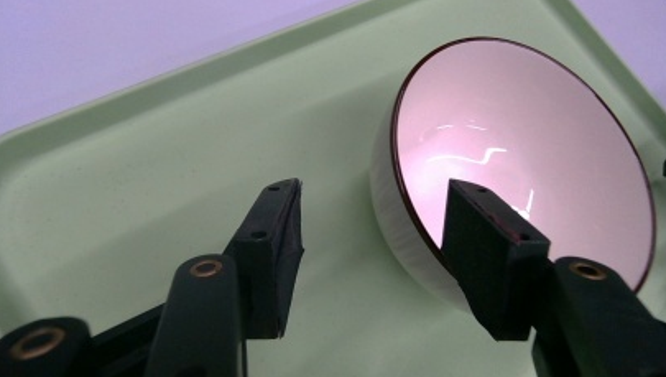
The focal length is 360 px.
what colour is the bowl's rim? The rim is dark brown.
How far away from the viewer does the surface at <633, 61> sit (mm)? Approx. 298 mm
What is the distance between the camera and the bowl at <525, 148> (mm)? Approx. 180 mm
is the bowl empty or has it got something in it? The bowl is empty.
Need depth of the surface at <143, 213> from the camera. Give it in mm. Approx. 150 mm
How far does the camera sit from the surface at <41, 51> (mm)? Approx. 161 mm
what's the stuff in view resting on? A shallow tray with raised edges
